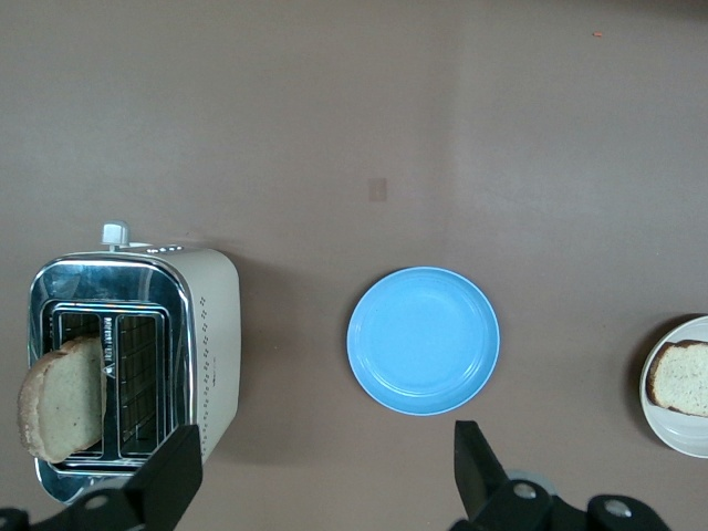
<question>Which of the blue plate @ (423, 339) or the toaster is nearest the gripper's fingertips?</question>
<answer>toaster</answer>
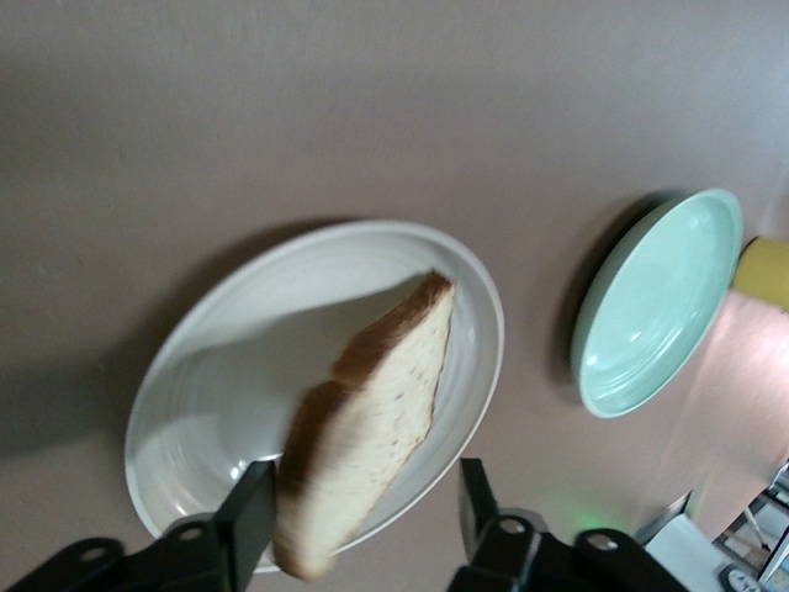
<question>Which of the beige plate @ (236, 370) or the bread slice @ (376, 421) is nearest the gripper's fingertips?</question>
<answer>bread slice</answer>
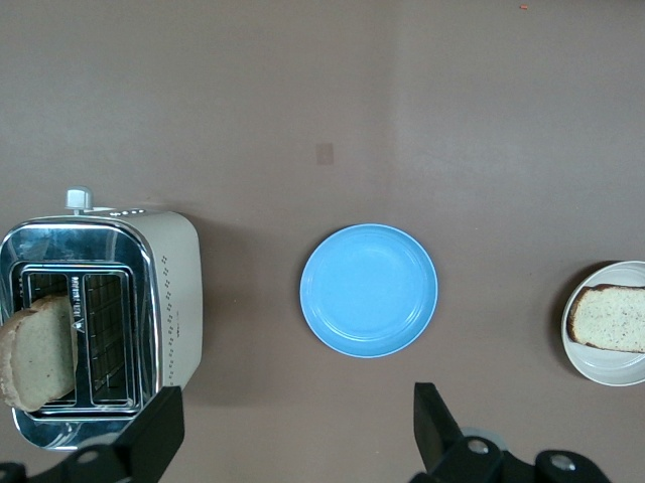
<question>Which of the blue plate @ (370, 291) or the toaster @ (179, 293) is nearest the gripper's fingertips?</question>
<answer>toaster</answer>
